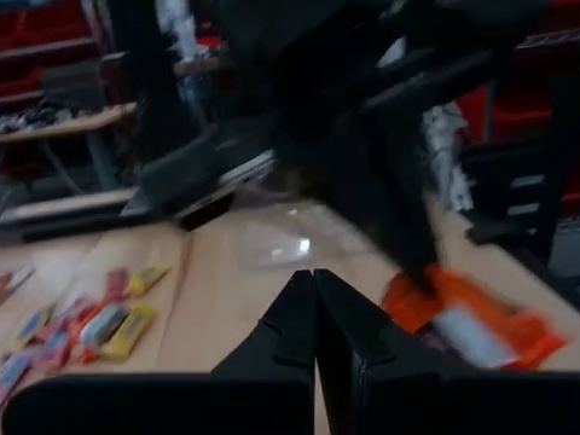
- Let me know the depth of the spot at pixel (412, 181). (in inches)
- It's roughly 6.3 inches from the lens.
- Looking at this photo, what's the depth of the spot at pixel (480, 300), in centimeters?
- 14.4 centimeters, roughly.
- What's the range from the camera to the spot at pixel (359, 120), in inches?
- Depth: 6.1 inches.
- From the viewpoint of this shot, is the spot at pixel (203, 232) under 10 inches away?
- No.
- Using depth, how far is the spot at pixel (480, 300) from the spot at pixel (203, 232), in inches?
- My estimate is 16.5 inches.
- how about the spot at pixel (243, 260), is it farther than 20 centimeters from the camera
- Yes.
